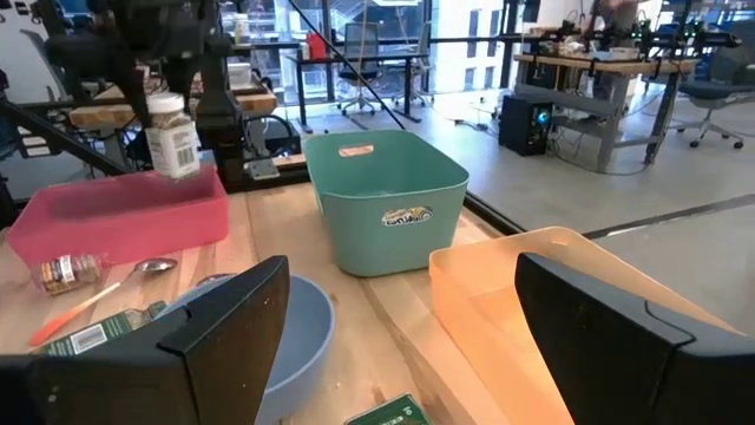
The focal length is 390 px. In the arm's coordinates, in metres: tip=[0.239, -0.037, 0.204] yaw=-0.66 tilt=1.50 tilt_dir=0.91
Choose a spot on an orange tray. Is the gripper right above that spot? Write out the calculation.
Orange tray: pixel (476, 326)
Spot straight below the gripper: below the image
Gap right in the image ≈ 0.068 m
Gap up in the image ≈ 0.170 m
Image right, in the arm's axes = (cos(yaw), sin(yaw)) = (cos(-0.66), sin(-0.66)) = (0.790, -0.613)
Image up, in the arm's axes = (-sin(yaw), cos(yaw)) = (0.613, 0.790)
Move = gap right × image right + gap up × image up = 0.068 × (0.790, -0.613) + 0.170 × (0.613, 0.790) = (0.158, 0.093) m
Goal = tip + move = (0.239, -0.037) + (0.158, 0.093) = (0.397, 0.056) m
Length of the move = √(0.158² + 0.093²) = 0.183 m
Lined up (within 0.02 m)? 0.183 ≥ 0.02, so no
